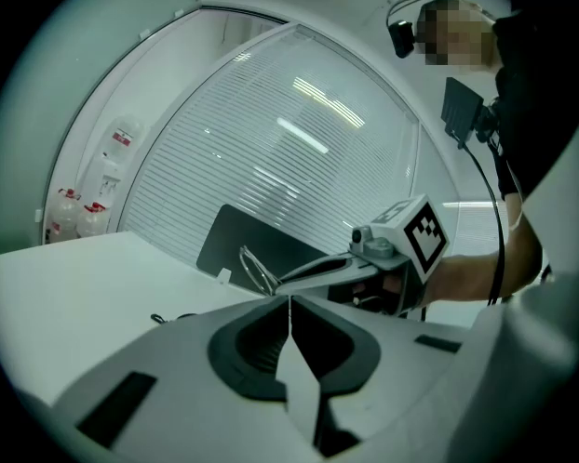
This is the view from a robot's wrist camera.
farther from lens, the point at 277,109 or the point at 180,285: the point at 277,109
depth of the point at 335,227: 0.556 metres
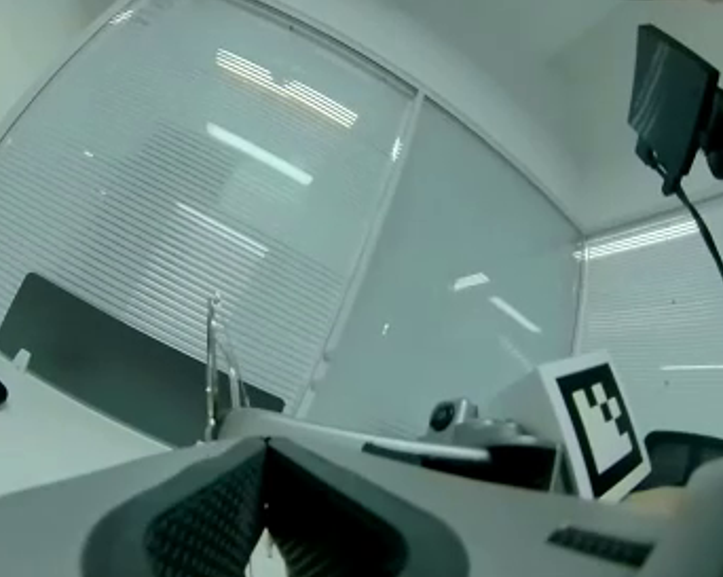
farther from lens, the point at 284,70 or the point at 170,273: the point at 284,70
depth of the point at 417,288: 1.111 metres
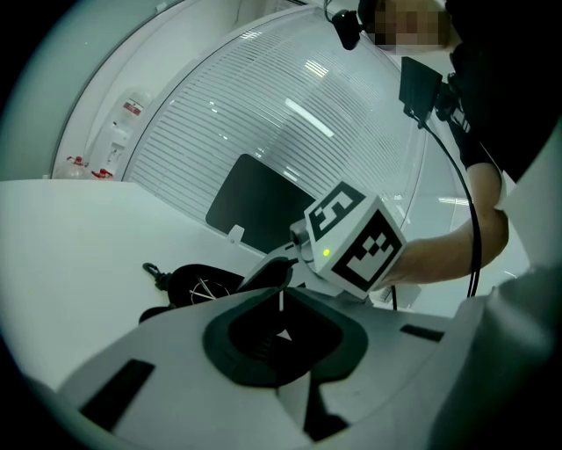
farther from lens, the point at 351,159 or the point at 262,262: the point at 351,159
depth of the point at 378,264: 0.086 metres
